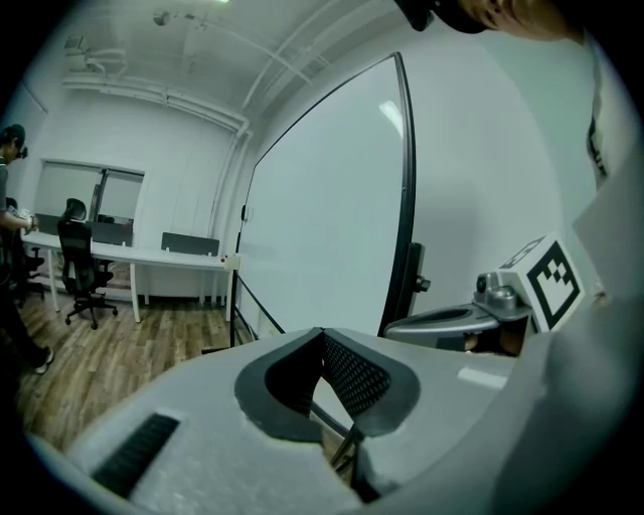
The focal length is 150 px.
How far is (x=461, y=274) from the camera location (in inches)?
16.49

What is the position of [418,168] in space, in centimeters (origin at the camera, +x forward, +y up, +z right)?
(54.3, 37.7, 41.1)

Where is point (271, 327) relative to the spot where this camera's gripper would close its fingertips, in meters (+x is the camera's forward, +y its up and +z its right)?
(1.133, -0.591, -0.470)

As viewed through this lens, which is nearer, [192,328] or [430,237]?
[430,237]

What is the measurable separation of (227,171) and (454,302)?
293.7cm

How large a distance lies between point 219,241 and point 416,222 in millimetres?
2407

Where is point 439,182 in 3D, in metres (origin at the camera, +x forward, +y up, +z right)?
(0.483, 0.290, 0.461)

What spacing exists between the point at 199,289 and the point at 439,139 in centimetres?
293.7

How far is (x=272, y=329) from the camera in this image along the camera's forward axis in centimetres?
122.4

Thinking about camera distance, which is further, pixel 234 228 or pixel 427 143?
pixel 234 228

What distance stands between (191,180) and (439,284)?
2864 mm

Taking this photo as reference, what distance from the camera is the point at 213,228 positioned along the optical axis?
196.6 cm

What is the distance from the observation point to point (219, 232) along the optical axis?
80.18 inches

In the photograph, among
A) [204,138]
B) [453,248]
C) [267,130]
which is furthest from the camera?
[267,130]

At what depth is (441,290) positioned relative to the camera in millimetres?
461

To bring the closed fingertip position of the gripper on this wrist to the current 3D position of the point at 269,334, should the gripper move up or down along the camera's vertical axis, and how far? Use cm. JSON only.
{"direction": "down", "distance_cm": 67.6}

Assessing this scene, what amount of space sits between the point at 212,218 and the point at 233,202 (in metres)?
0.43

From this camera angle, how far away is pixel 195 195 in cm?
173.4

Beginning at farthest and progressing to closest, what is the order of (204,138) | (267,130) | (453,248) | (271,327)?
(267,130) → (204,138) → (271,327) → (453,248)

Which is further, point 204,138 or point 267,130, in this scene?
point 267,130

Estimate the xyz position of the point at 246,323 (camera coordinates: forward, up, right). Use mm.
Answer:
(1677, -846, -955)

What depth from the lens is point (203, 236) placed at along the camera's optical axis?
1.88 meters

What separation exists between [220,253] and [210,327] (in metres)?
1.08

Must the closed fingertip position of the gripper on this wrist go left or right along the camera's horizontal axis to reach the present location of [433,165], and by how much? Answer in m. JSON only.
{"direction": "right", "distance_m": 0.452}

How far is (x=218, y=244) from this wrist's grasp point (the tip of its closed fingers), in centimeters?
241.8

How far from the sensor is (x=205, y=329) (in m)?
1.39

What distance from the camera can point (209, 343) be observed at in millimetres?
1206
